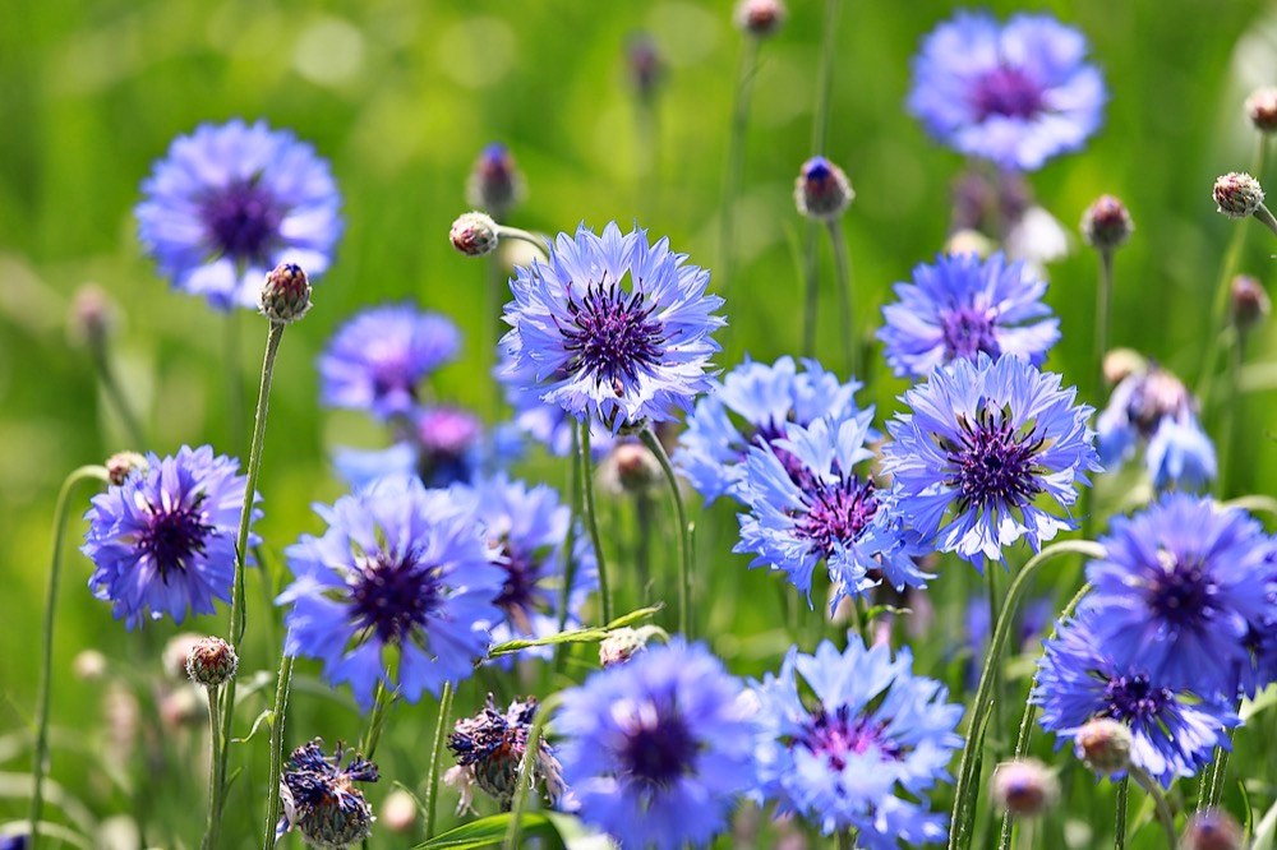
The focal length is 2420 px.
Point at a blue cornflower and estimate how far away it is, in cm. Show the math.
Pixel: (393, 590)
Edge pixels: (324, 677), (460, 506)
Size in the image = sqrt((460 - 324)**2 + (677 - 506)**2) = 218 px
True size ~ 3.9 cm
Depth = focal length * true size / size in the image = 2420 * 3.9 / 218 = 43.3 cm
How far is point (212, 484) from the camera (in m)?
0.469
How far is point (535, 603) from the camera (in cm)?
54.5
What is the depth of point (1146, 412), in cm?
57.1
